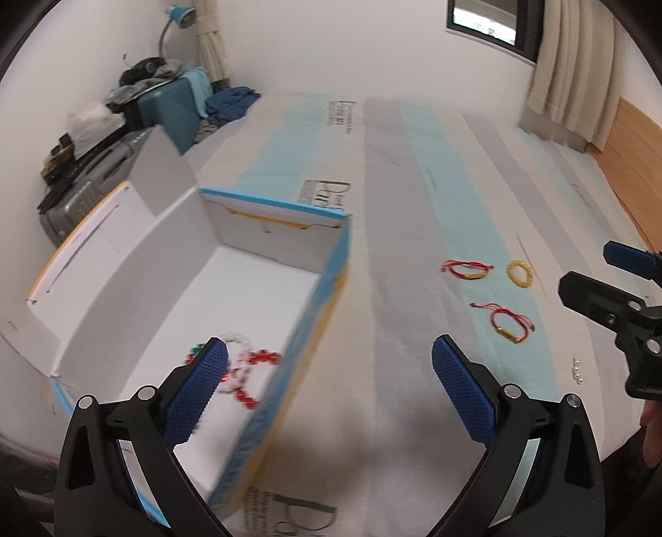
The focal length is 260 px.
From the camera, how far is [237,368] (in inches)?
10.70

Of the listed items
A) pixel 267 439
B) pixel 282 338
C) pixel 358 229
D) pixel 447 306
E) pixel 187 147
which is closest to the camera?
pixel 267 439

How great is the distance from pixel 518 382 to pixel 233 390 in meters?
0.374

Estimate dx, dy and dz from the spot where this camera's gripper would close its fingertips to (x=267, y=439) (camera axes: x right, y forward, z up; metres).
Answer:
(-0.061, 0.076, -0.132)

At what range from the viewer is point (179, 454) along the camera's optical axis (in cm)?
20.2

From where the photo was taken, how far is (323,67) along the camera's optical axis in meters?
0.834

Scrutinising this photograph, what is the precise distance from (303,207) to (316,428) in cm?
24.6

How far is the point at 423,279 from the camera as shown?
36.8cm

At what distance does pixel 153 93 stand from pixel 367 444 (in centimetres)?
104.6

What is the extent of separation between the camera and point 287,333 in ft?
1.011

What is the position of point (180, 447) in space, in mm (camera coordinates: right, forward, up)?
(-177, 208, -208)

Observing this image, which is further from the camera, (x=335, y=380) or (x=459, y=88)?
(x=459, y=88)

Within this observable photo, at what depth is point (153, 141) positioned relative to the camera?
0.934 ft

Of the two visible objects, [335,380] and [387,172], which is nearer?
[335,380]

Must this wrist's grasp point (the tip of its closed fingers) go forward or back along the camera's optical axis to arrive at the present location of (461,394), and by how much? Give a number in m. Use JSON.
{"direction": "back", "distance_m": 0.052}

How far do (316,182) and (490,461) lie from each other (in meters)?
0.565

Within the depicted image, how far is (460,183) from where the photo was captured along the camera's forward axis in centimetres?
56.6

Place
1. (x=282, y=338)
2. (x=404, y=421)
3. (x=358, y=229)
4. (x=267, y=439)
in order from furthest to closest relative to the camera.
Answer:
(x=358, y=229)
(x=282, y=338)
(x=404, y=421)
(x=267, y=439)

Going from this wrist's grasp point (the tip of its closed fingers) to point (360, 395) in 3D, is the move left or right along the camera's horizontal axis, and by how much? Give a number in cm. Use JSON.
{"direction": "right", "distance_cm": 3.5}

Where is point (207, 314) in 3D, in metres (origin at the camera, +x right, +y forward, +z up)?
(-0.171, 0.324, -0.061)

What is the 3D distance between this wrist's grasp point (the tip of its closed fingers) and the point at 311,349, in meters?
0.153

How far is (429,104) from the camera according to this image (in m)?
0.915

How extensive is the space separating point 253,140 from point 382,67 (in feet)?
2.176

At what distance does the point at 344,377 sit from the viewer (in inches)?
10.85

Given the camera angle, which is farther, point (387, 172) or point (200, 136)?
point (200, 136)

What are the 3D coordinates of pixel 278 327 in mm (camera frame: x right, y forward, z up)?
(-64, 314, -72)

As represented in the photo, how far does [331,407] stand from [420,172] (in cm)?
56.8
